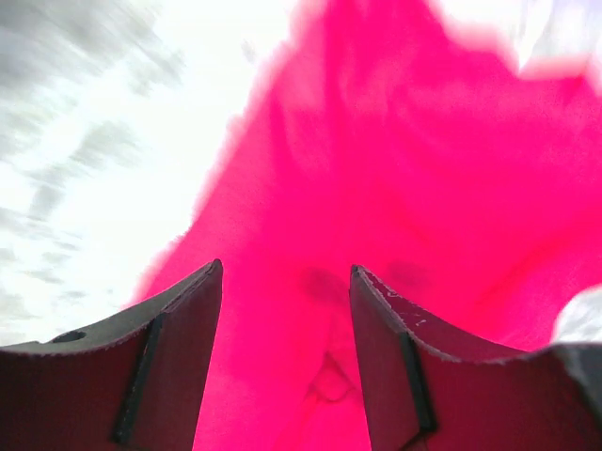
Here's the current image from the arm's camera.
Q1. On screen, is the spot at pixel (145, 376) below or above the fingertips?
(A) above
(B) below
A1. (B)

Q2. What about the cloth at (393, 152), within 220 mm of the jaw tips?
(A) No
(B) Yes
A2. (B)

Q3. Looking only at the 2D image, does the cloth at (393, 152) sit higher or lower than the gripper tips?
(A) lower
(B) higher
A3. (B)

